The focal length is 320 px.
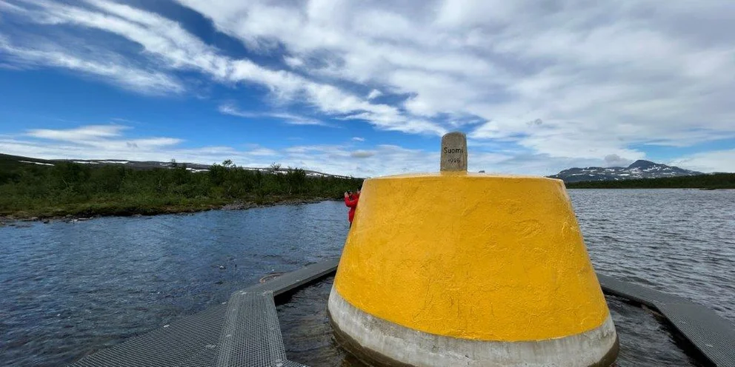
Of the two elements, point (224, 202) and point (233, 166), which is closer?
point (224, 202)

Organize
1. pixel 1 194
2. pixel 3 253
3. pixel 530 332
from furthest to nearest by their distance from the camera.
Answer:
pixel 1 194 > pixel 3 253 > pixel 530 332

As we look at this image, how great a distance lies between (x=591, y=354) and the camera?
18.1ft

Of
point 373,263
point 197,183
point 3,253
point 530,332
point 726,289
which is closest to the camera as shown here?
point 530,332

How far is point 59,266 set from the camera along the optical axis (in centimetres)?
1486

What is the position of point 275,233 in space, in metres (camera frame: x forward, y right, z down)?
(25.80, -7.29, 3.98)

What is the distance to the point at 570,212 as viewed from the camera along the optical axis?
6293 mm

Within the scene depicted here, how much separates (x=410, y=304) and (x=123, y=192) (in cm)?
5679

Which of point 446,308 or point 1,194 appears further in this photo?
point 1,194

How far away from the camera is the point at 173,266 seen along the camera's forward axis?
15070mm

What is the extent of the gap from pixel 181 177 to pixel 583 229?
64292 millimetres

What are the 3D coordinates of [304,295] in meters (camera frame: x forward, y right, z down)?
(10.59, -2.07, 3.67)

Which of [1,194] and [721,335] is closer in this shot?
[721,335]

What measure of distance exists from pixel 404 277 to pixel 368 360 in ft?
6.16

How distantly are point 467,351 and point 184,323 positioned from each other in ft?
21.2

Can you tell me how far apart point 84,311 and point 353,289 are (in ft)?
29.1

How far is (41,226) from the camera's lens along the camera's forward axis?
26688mm

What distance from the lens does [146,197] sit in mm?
43125

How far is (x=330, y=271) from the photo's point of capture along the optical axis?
1277cm

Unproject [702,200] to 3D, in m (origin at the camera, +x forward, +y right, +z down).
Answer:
(67.12, 69.47, 3.61)

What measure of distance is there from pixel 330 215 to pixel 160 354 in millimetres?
35217

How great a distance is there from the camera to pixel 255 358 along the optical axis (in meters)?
5.73

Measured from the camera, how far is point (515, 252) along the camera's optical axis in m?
5.41
